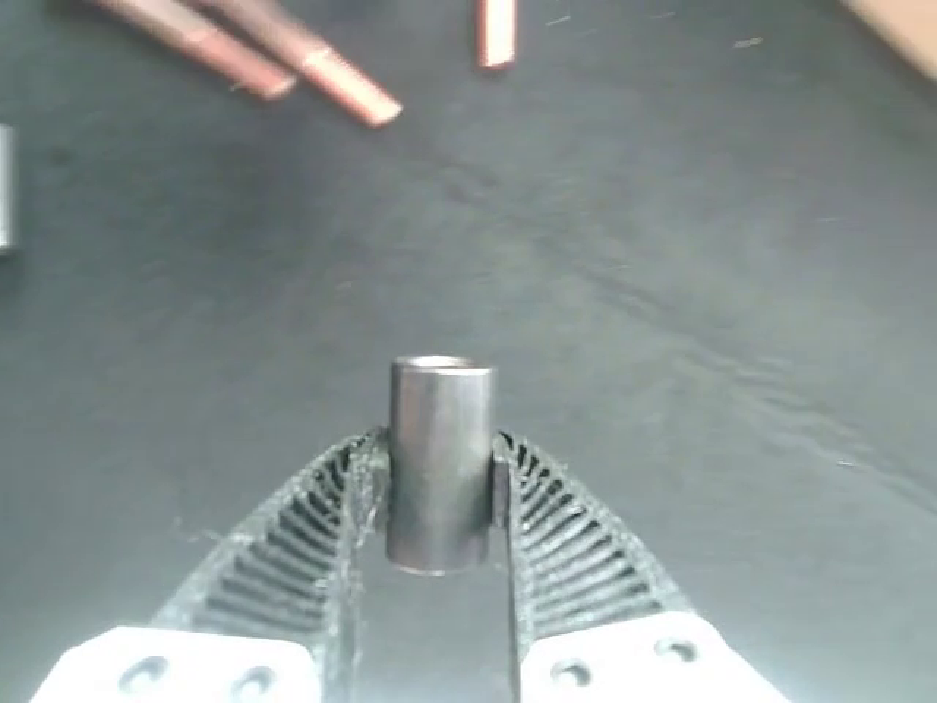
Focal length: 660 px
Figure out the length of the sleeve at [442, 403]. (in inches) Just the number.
1.5
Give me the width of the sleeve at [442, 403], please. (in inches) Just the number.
0.7
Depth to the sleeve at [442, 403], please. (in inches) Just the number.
4.7
